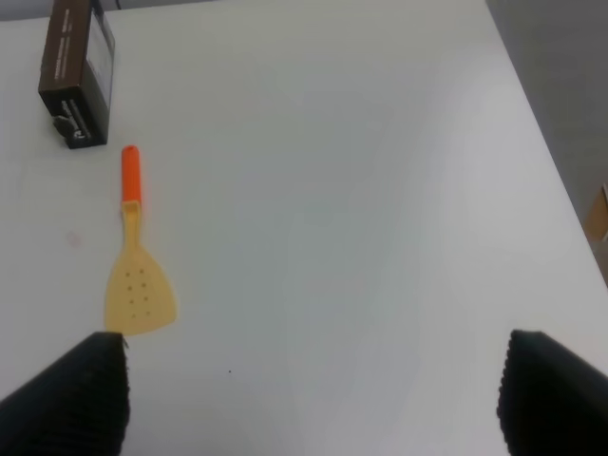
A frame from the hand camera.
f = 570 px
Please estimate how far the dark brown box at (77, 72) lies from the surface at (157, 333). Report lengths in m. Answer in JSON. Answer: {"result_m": 0.219}
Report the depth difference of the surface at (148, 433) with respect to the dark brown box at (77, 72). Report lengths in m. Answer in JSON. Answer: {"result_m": -0.103}
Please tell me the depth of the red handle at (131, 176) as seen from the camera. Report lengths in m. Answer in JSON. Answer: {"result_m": 0.464}
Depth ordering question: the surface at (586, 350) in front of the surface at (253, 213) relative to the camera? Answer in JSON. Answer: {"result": true}
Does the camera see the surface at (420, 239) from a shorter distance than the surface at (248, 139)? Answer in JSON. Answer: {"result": true}
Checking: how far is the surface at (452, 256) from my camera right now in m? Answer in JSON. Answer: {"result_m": 0.412}
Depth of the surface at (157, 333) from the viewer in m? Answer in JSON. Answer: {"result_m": 0.389}
